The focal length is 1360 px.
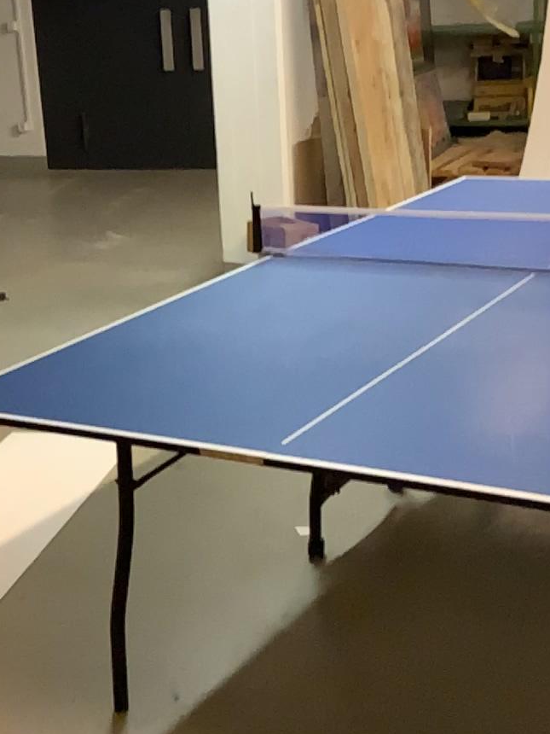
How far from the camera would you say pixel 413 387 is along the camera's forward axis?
2481 millimetres

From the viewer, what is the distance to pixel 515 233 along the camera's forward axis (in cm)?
352

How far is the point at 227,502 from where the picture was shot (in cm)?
398

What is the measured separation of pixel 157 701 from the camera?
115 inches

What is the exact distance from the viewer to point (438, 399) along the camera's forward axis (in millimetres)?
2407

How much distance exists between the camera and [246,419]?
7.65 ft

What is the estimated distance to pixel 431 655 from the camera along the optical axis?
306cm

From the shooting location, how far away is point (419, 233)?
3.64 m

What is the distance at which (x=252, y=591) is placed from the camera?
344cm

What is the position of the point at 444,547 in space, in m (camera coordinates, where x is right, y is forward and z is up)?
(0.45, 3.60, -0.48)
